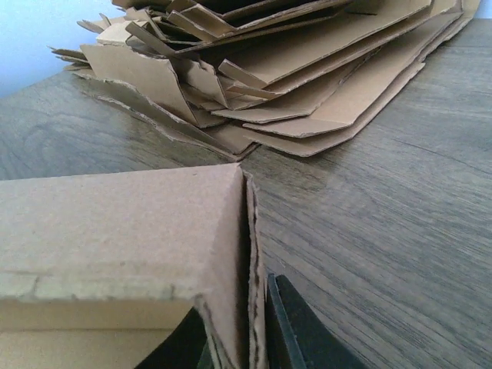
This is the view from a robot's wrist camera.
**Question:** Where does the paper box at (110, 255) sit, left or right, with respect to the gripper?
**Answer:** Left.

